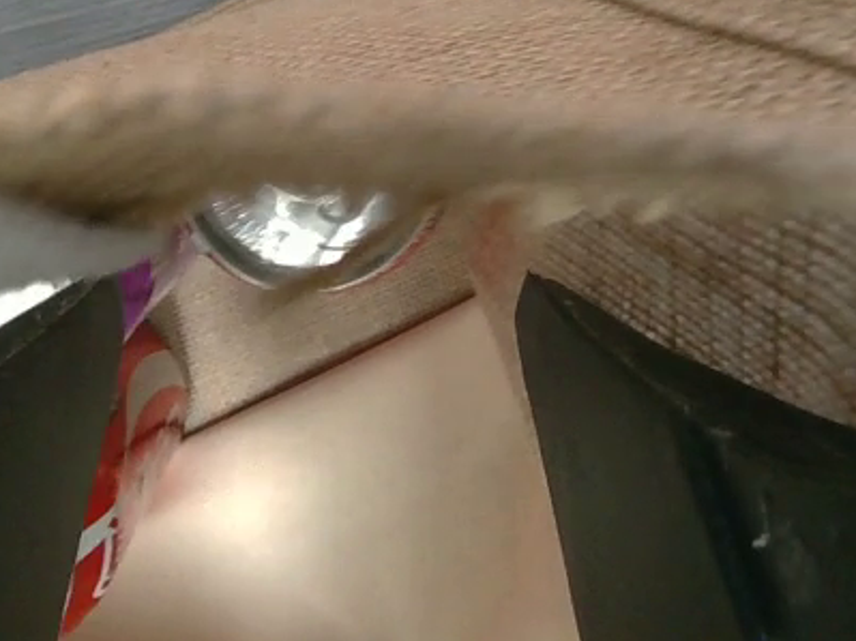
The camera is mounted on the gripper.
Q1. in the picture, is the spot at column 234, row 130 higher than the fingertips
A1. yes

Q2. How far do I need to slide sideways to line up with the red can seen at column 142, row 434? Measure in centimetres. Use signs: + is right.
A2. -5.1

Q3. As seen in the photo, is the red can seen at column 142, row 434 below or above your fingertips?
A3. below

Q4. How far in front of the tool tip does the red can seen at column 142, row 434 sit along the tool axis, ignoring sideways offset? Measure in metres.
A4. 0.020

